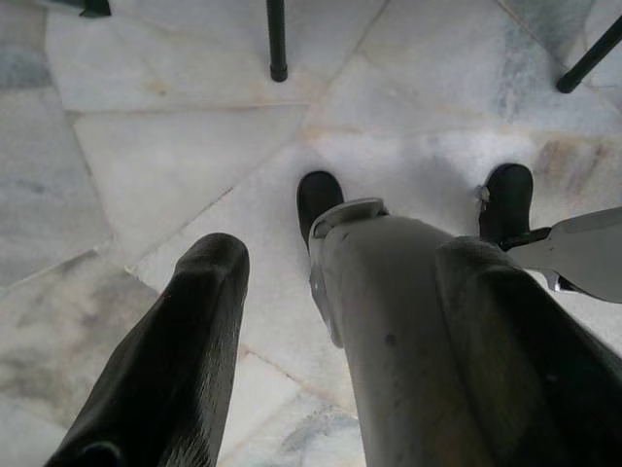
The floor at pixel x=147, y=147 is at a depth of 565 mm.
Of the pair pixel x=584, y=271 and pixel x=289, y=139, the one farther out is pixel x=289, y=139.
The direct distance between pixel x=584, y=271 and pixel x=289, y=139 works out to 395 mm.
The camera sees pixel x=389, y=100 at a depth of 572 mm.
